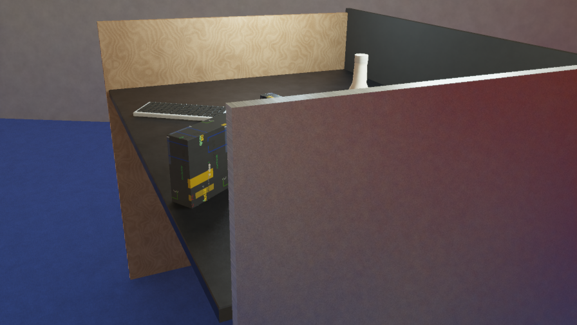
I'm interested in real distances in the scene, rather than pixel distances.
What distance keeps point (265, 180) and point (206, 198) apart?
0.547m

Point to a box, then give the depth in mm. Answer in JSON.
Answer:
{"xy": [198, 161], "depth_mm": 1049}

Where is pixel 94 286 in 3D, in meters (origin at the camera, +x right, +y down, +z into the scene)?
(-0.875, 0.560, 2.241)

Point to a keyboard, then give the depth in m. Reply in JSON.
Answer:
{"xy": [179, 111], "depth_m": 1.649}

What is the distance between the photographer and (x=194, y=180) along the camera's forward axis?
1051 millimetres

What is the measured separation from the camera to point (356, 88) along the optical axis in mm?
1132

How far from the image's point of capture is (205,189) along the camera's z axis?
109.0 cm

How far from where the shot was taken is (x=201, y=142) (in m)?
1.044

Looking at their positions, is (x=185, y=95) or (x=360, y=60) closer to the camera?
(x=360, y=60)

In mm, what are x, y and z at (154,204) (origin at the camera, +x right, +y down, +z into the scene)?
(-594, 188, 2206)

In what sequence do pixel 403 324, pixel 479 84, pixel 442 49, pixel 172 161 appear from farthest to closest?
pixel 442 49 > pixel 172 161 > pixel 403 324 > pixel 479 84

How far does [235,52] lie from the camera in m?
2.107

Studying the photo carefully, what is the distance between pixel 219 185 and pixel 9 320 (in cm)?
145.8

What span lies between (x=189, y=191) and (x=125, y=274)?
1.466m

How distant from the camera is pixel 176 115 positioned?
1618 mm

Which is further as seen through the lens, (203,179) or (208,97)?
(208,97)

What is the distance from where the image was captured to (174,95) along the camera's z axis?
1.892 metres

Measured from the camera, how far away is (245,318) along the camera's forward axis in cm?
64.4

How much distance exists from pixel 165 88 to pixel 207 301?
3.043 ft
